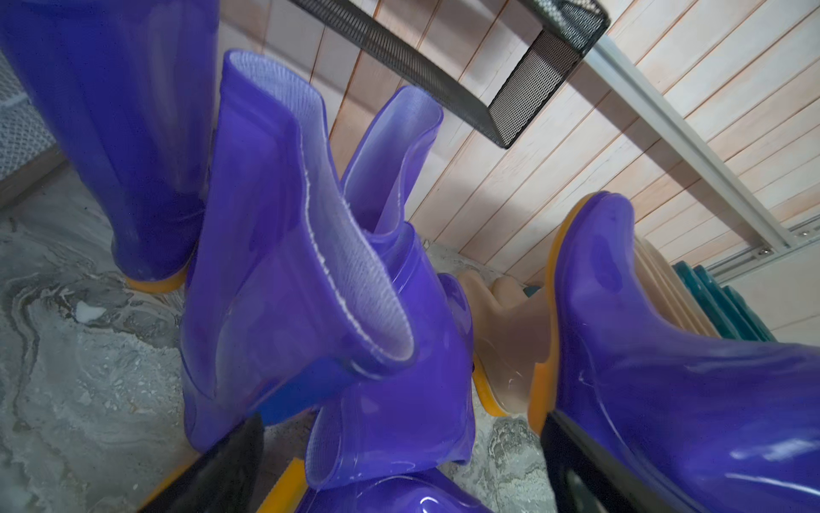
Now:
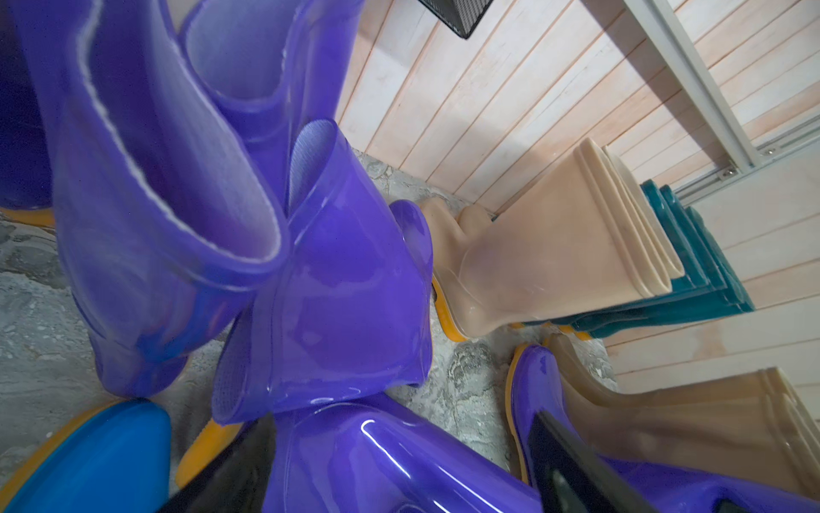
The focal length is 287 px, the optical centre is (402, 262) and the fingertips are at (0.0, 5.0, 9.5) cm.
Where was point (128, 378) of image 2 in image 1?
[217, 438]
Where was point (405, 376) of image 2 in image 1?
[454, 452]
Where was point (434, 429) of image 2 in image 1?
[486, 511]
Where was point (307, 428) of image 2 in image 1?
[369, 500]
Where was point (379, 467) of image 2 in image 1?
out of view
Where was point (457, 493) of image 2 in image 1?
out of view
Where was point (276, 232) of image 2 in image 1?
[409, 335]
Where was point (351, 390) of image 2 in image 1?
[407, 464]
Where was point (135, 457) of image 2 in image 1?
out of view
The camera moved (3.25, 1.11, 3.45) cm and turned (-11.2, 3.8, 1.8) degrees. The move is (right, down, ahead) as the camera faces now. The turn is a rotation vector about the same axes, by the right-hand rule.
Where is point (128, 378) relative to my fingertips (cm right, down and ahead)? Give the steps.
In image 1: (217, 438)
Lens distortion: small
With the camera's turn undone = (217, 438) rotated by (11.2, -3.8, -1.8) degrees = (213, 379)
Disparity in x = 213 − 128 = 85 px
Pixels from centre = 213 − 402 = -189 px
Depth = (focal length × move right − pixels from centre × move ahead) / disparity = (287 × 3.25 − (-189) × 3.45) / 85 = (932.75 − (-652.05)) / 85 = 1584.8 / 85 = 18.6 cm
Right of the camera ≈ -17.8 cm
Down from the camera ≈ 7.1 cm
Offset = (right, down, depth) − fingertips = (-17.8, 7.1, 18.6) − (0.0, 5.0, 9.5) = (-17.8, 2.1, 9.1) cm
Between the fingers? no
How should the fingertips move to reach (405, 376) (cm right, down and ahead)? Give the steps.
In image 1: (454, 452)
Lens distortion: small
With the camera's turn undone = (454, 452) rotated by (11.2, -3.8, -1.8) degrees = (435, 377)
Disparity in x = 435 − 405 = 30 px
Pixels from centre = 435 − 402 = 33 px
Depth = (focal length × move right − pixels from centre × move ahead) / disparity = (287 × 3.25 − 33 × 3.45) / 30 = (932.75 − 113.85) / 30 = 818.9 / 30 = 27.3 cm
Right of the camera ≈ 0.2 cm
Down from the camera ≈ 10.2 cm
Offset = (right, down, depth) − fingertips = (0.2, 10.2, 27.3) − (0.0, 5.0, 9.5) = (0.2, 5.2, 17.8) cm
Between the fingers? no
